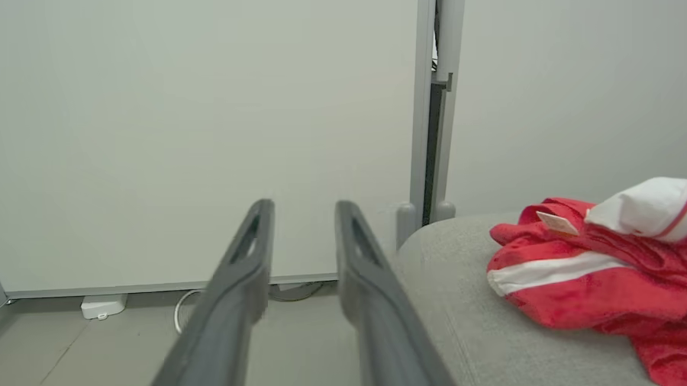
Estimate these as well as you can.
From the lens, the spot at pixel x=13, y=316 is about 82.9 cm away.
A straight line from the spot at pixel x=13, y=316 to the spot at pixel x=62, y=48 would be 68.3 cm long.
Seen from the camera, the spot at pixel x=62, y=48 lies at a depth of 60.6 cm.
Measured from the camera, the spot at pixel x=46, y=97 is 63.4 cm away.
